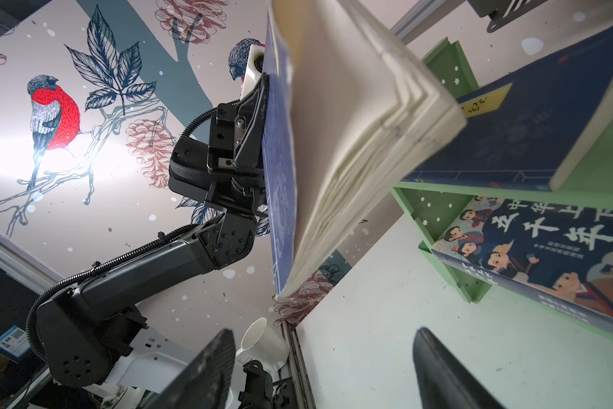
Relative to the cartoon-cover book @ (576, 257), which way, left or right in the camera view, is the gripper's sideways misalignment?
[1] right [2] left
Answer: 2
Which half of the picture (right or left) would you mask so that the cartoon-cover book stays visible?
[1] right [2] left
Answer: 2
